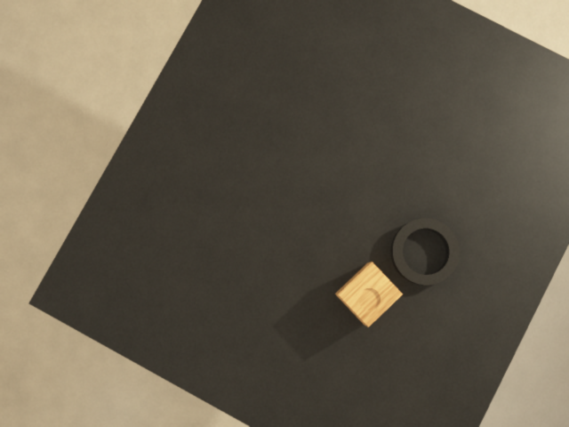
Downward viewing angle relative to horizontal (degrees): 84
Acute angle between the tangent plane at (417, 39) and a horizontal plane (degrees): 0
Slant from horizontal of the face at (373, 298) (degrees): 1
